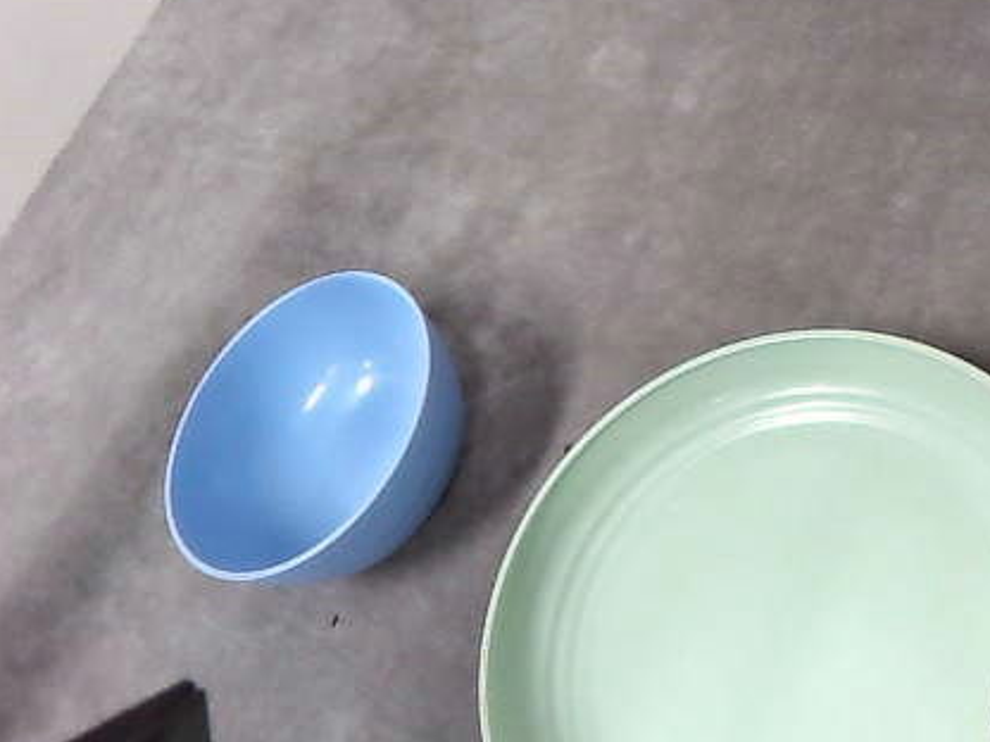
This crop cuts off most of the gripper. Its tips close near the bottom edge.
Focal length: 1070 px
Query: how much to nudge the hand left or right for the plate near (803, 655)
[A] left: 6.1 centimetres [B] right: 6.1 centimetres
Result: B
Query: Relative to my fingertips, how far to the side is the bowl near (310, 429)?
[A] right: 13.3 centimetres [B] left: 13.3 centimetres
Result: B
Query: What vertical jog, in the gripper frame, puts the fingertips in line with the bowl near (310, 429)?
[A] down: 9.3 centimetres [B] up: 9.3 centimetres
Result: A
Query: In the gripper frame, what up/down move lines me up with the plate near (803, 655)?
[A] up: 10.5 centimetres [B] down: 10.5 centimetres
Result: B
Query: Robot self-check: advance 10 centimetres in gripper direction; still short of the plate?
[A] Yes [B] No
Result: A
